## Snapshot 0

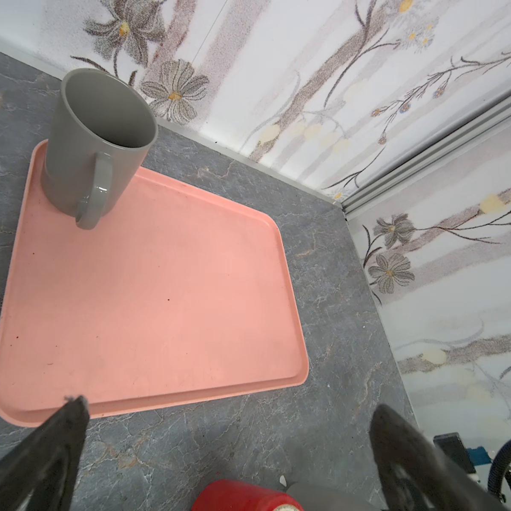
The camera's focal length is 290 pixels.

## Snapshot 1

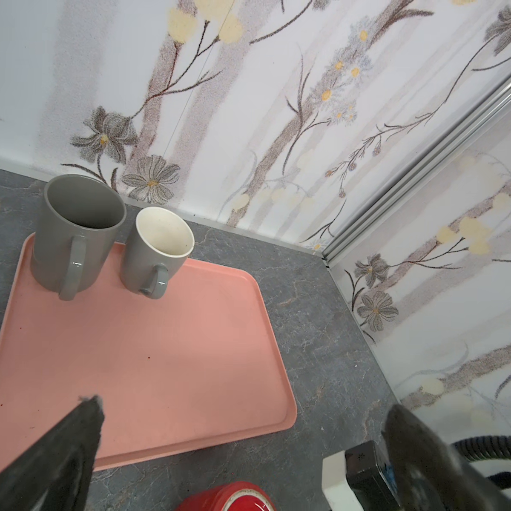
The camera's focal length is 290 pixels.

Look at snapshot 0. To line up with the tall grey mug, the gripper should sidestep left.
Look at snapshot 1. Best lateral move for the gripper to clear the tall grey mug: right.
